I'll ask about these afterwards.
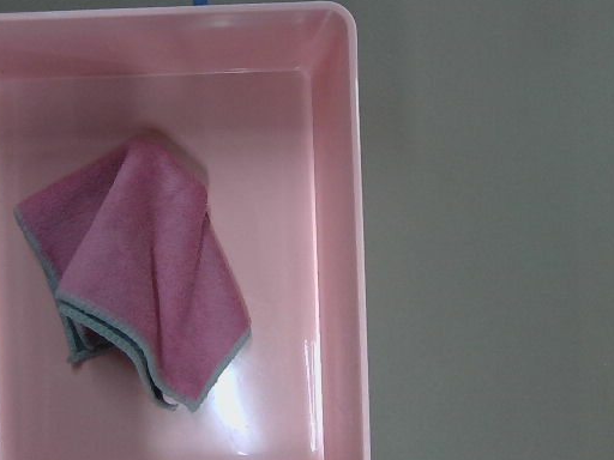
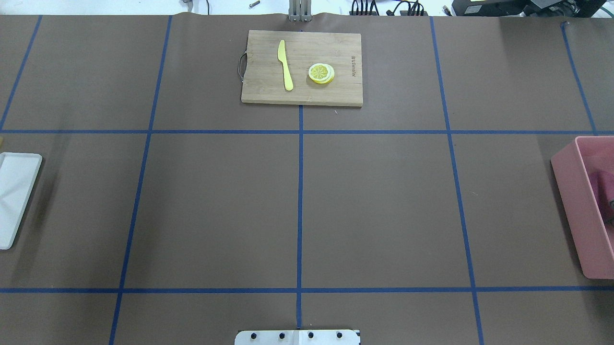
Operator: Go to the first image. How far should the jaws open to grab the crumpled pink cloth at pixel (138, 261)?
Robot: 11 centimeters
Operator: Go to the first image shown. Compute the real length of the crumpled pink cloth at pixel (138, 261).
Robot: 17 centimeters
